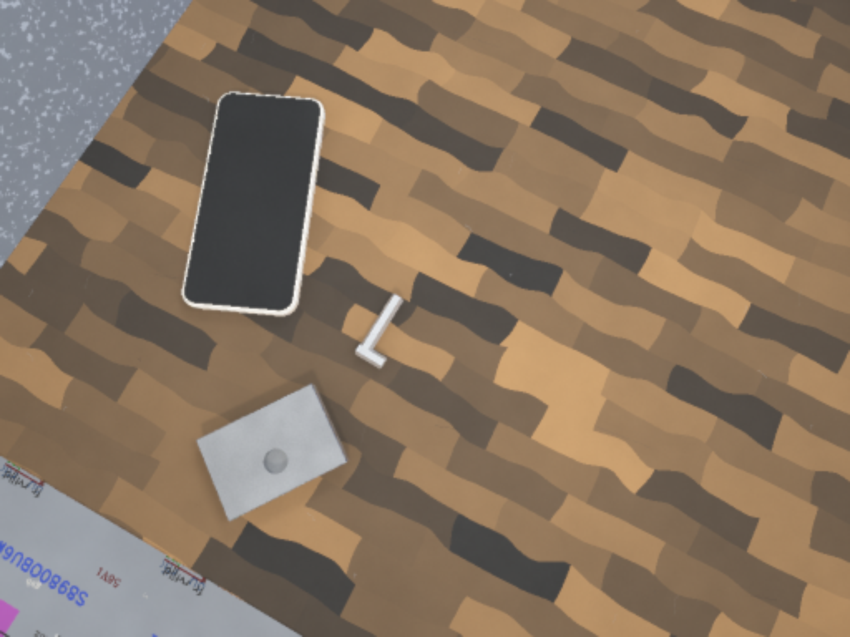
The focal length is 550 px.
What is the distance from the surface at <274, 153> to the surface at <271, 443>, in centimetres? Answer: 18.9
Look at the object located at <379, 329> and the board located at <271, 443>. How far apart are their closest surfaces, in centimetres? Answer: 3.1
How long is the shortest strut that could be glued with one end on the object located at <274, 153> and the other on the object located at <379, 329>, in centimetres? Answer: 4.9
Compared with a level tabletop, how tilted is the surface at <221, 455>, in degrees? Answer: 0
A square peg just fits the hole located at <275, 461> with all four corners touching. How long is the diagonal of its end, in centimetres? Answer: 1.4
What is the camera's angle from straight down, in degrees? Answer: 12
